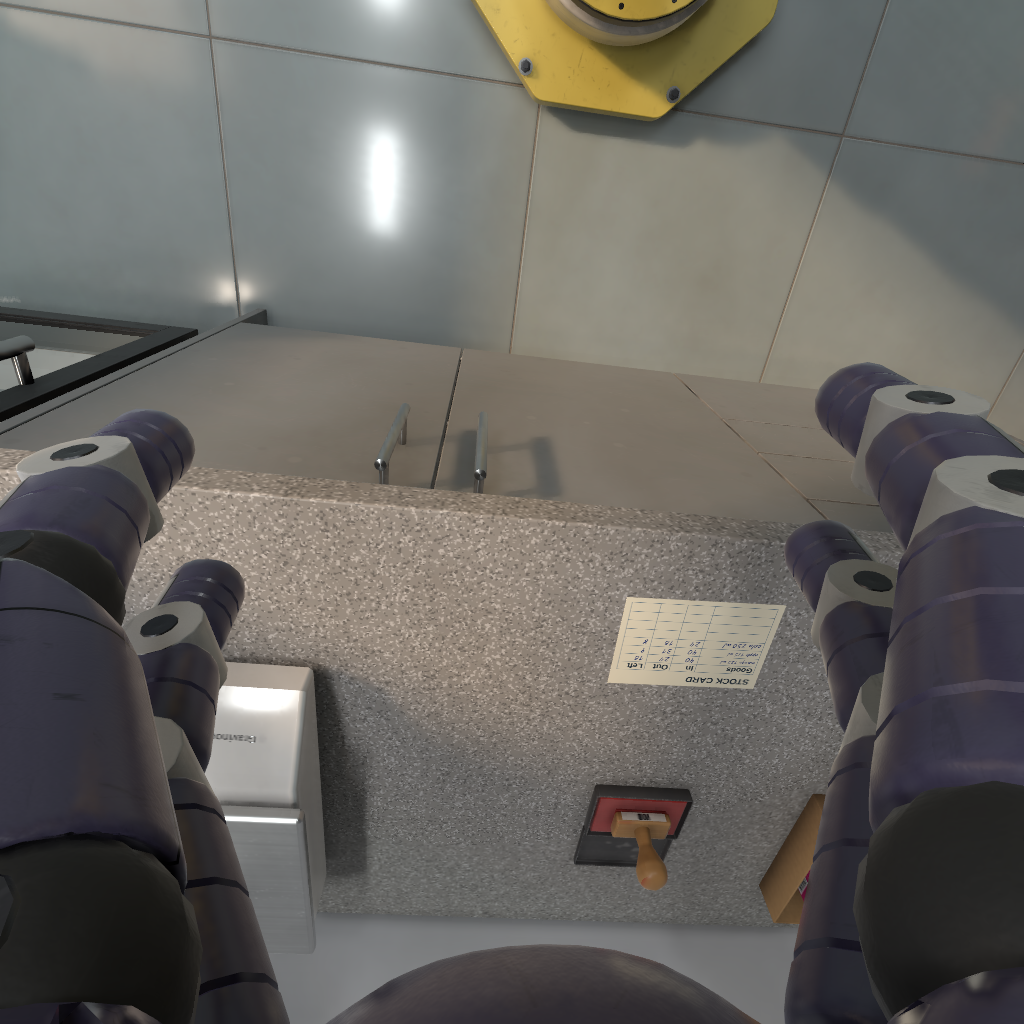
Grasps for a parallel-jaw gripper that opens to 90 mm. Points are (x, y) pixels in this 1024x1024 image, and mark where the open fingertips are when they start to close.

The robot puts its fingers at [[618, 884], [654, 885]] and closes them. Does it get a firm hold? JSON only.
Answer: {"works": false, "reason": "misses"}

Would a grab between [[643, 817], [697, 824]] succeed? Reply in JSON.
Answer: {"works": false, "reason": "misses"}

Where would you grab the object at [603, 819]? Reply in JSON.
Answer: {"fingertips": [[628, 856], [665, 857]]}

